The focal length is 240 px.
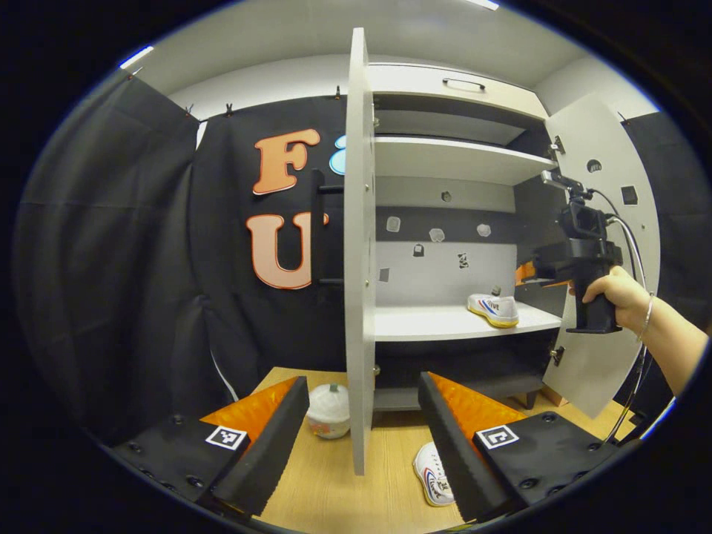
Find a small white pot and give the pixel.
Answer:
[328,409]

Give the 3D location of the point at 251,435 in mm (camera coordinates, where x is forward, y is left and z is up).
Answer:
(74, 49, -87)

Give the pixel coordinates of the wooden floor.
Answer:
[334, 490]

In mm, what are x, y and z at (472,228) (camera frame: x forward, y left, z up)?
(682, -371, 142)

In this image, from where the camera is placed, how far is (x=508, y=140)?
0.597 m

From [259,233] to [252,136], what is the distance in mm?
575

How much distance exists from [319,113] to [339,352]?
1.241 meters

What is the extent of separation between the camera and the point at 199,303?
92.3 centimetres

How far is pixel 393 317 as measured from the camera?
583 millimetres

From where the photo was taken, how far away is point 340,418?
455 millimetres

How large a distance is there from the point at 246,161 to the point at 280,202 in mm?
316

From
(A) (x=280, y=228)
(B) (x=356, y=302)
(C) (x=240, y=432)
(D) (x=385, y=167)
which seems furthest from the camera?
(A) (x=280, y=228)

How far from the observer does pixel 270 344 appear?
0.961 meters

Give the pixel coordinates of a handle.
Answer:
[465, 84]

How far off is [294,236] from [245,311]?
1.434 feet

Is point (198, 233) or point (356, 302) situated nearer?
point (356, 302)

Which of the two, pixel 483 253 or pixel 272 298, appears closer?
pixel 483 253

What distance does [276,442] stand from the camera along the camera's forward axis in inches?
3.09

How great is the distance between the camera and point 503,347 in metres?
0.645

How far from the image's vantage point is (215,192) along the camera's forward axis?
0.924m
